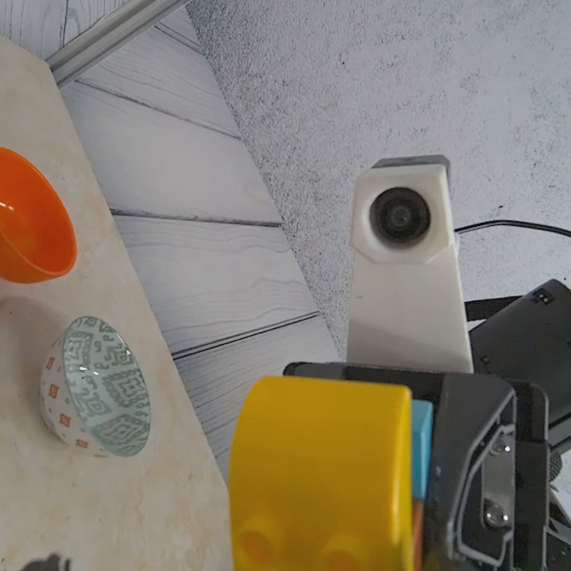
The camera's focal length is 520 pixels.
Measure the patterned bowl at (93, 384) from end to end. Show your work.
Real size ≈ 11.3 cm
Edge pixels: (95, 317), (95, 456)
Size in the image = 456 - 317 = 139 px
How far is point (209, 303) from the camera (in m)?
0.738
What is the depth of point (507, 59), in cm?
63.9
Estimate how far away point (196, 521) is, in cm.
59.0
